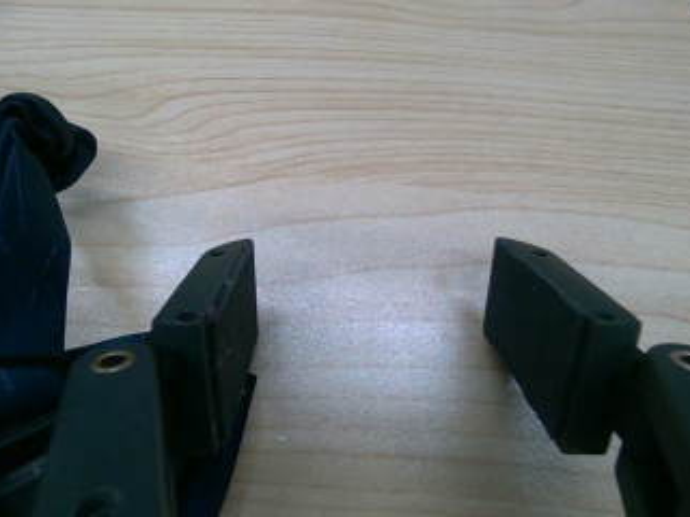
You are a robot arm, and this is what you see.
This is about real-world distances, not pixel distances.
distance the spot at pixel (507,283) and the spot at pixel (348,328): Roughly 3.9 cm.
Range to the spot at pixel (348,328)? Roughly 11.1 cm.
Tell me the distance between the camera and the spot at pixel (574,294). Roughly 7.3 cm.
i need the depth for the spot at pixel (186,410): Roughly 6.9 cm.
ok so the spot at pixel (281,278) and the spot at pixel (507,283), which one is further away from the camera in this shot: The spot at pixel (281,278).
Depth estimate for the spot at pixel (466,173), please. Roughly 13.4 cm.
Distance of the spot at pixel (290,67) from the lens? Roughly 15.4 cm.
